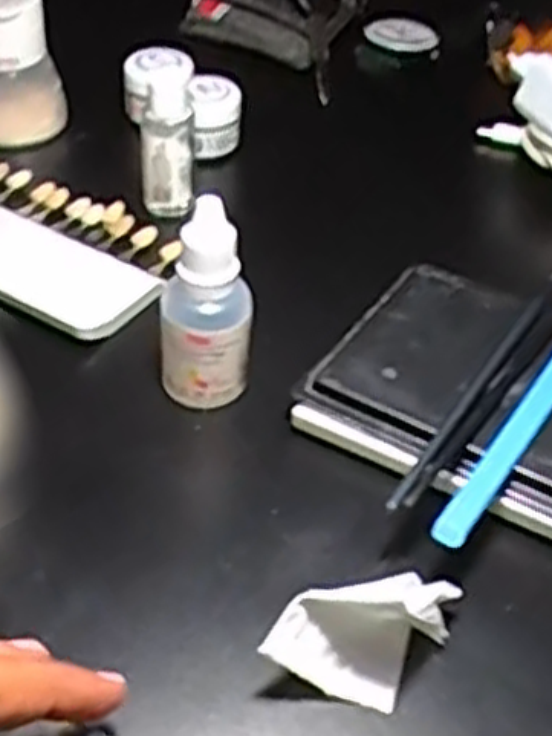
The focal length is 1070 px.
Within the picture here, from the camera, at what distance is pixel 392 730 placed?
0.296 meters

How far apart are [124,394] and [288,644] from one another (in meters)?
0.140

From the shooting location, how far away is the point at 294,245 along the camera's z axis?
0.543 metres

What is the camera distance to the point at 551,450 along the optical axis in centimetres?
34.8

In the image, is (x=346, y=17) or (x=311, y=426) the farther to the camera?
(x=346, y=17)

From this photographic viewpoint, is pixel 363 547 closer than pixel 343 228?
Yes

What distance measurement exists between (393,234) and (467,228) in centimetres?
3.7

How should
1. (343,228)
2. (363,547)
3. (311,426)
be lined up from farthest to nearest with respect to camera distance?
(343,228) → (311,426) → (363,547)

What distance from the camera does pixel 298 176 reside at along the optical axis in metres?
0.534

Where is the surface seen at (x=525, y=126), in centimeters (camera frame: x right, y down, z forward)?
(11.6, -11.2, 51.9)

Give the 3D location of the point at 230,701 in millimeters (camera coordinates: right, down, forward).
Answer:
(-13, 96, 300)

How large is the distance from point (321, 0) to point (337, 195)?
104 millimetres

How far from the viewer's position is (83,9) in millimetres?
503

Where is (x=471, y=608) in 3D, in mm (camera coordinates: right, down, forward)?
(60, 74, 326)

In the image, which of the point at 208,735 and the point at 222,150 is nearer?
the point at 208,735

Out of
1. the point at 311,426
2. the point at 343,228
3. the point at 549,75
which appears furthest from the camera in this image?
the point at 343,228

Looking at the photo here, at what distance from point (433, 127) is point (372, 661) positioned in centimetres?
32.7

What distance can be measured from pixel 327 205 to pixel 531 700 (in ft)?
0.984

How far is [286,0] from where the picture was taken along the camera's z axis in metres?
0.564

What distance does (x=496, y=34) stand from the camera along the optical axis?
1.890ft

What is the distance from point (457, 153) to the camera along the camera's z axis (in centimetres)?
55.4

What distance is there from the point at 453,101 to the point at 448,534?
30.3 cm

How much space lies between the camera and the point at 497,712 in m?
0.302
